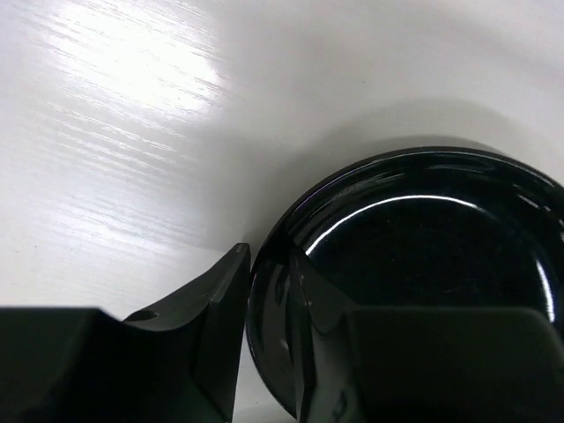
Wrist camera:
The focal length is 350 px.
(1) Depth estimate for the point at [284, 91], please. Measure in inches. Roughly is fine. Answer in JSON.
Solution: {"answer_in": 5}
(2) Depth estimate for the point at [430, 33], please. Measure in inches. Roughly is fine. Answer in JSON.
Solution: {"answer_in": 5}
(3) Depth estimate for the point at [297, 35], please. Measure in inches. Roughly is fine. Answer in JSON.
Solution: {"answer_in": 5}
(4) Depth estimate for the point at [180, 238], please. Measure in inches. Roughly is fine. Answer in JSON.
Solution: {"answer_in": 6}
